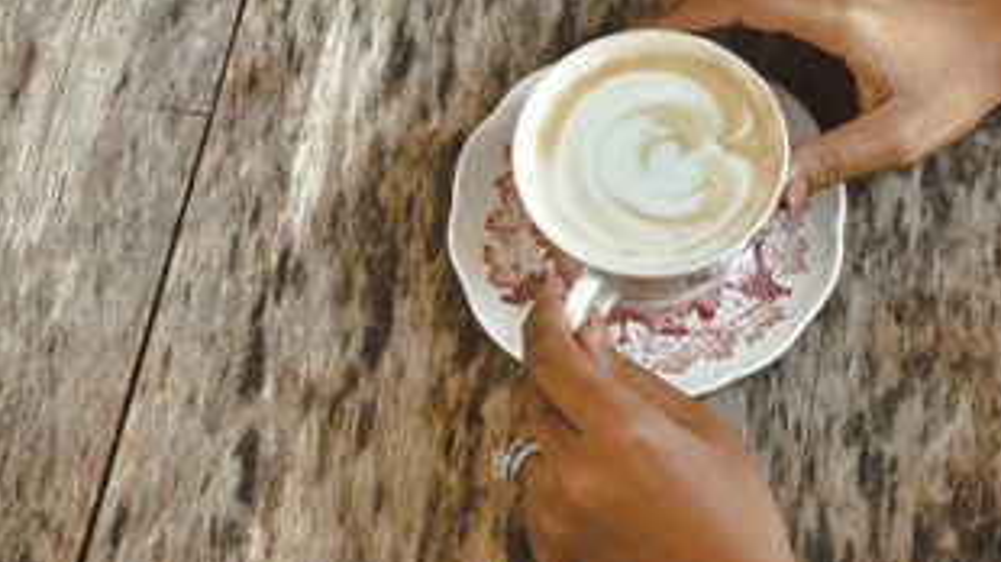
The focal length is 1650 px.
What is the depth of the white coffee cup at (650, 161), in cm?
88.3
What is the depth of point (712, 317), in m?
0.891
